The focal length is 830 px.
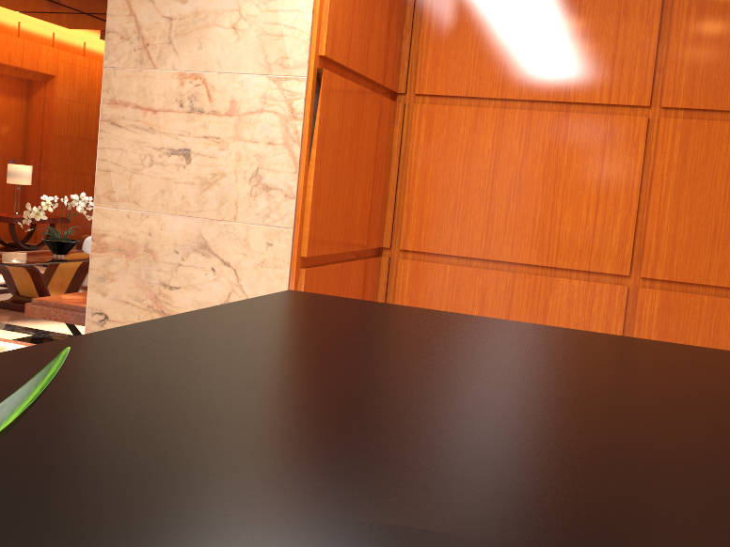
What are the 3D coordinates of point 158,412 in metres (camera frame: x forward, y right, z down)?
(0.81, -0.20, 0.13)

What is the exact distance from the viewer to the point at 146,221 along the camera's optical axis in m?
3.49

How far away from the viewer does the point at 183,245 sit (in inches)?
136

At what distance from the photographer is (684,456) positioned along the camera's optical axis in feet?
2.75

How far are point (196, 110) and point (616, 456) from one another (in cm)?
286

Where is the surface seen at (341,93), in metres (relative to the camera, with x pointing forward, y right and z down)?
(3.49, -0.10, -0.76)

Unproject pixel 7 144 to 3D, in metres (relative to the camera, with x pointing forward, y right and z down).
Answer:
(13.09, -5.70, -2.06)

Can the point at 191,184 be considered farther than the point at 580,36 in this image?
No

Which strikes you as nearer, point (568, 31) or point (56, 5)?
point (568, 31)

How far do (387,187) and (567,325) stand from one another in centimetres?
113

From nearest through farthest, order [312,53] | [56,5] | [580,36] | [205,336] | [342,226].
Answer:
[205,336]
[312,53]
[342,226]
[580,36]
[56,5]

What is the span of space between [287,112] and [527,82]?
1391mm

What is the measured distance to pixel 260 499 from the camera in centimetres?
61

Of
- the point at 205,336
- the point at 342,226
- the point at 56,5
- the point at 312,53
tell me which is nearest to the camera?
the point at 205,336

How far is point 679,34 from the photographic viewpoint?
3845mm

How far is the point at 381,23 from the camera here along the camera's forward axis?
388cm

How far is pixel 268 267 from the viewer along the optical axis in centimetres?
333

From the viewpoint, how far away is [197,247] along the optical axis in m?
3.43

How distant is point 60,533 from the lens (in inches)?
20.7

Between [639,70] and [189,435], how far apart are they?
3.64 metres

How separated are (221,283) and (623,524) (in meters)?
2.88

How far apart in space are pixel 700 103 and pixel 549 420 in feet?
11.0
